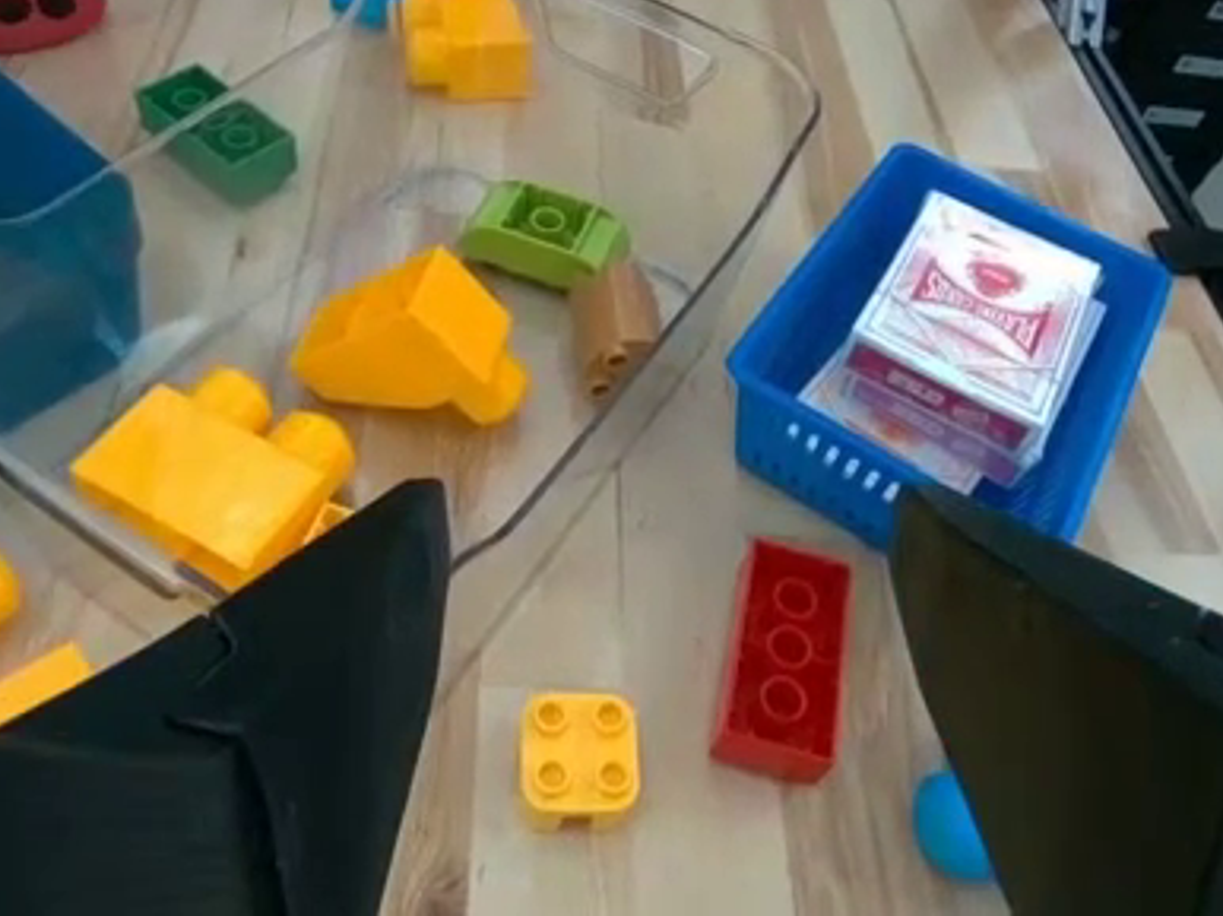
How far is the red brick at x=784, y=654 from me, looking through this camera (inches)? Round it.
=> ~12 in
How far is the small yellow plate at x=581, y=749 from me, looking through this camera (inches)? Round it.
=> ~11 in
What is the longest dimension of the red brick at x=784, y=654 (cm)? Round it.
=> ~7 cm
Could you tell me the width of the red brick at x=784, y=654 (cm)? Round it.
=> ~3 cm
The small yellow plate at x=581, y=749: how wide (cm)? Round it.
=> ~3 cm
